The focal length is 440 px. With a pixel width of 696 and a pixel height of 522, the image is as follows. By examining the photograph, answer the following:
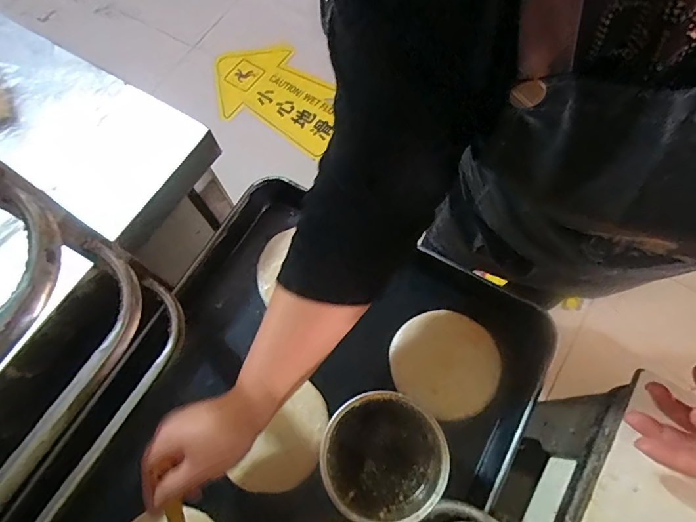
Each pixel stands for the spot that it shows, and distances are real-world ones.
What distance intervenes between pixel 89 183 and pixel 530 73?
1.975 feet

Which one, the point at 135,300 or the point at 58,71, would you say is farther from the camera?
the point at 58,71

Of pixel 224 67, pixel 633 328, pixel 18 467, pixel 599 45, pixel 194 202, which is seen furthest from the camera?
pixel 224 67

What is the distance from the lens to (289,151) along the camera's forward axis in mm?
1577

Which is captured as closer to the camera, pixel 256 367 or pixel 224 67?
pixel 256 367

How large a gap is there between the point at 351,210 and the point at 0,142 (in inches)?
17.42

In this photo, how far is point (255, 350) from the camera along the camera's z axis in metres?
0.387

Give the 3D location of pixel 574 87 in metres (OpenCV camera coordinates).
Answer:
(0.099, -0.076, 0.194)

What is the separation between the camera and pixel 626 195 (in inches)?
9.84

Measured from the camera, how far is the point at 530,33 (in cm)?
17.6

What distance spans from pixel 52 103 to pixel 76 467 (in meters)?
0.394

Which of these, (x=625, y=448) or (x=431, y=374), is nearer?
(x=625, y=448)

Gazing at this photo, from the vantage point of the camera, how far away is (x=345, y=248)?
13.75 inches

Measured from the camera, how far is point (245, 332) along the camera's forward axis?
0.525 meters

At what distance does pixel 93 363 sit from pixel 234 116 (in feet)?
4.499

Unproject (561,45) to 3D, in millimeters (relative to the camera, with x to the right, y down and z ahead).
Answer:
(87, -88, 181)

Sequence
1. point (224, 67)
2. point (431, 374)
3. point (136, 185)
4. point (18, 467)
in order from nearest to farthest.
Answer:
point (18, 467) < point (431, 374) < point (136, 185) < point (224, 67)

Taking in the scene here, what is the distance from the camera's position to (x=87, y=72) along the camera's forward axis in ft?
1.683

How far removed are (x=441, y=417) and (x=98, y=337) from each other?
0.392 meters

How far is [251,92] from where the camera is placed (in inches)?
63.14

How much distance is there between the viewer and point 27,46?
539 mm

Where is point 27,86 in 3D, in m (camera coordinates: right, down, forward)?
(-0.358, -0.194, 0.494)

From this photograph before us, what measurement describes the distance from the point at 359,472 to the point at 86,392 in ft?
0.814
